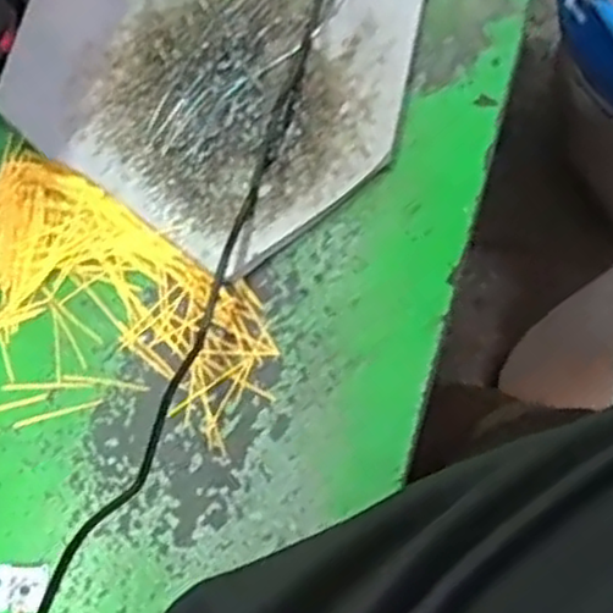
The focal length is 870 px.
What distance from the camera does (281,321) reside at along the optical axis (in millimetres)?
511

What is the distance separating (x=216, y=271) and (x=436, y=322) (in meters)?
0.131

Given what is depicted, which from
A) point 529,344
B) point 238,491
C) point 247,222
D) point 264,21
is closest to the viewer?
point 238,491

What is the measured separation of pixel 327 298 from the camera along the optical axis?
51.4 cm

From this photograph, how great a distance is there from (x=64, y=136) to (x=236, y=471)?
0.248m

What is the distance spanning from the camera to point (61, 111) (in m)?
0.569

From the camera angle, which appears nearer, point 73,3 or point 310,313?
point 310,313

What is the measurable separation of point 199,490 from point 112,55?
0.294 m

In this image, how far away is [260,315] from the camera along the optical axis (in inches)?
20.15

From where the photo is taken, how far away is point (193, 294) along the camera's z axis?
515 millimetres

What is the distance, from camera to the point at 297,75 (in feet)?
1.852

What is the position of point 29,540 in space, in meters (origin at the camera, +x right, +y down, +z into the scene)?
(-0.155, 0.131, 0.466)

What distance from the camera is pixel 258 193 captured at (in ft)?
1.736

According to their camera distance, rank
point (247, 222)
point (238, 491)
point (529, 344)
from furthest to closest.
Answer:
point (529, 344) > point (247, 222) > point (238, 491)

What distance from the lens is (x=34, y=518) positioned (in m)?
0.471

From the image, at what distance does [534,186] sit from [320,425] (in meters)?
0.942

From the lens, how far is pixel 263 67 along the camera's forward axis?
56.7 centimetres

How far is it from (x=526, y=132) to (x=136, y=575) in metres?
1.039

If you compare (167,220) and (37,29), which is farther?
(37,29)

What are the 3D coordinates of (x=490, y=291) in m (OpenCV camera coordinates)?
(0.257, -0.018, 1.241)

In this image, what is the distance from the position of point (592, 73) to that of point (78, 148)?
662mm

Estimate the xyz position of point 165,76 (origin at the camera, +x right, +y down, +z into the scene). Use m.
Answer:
(-0.091, -0.145, 0.568)

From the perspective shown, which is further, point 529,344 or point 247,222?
point 529,344
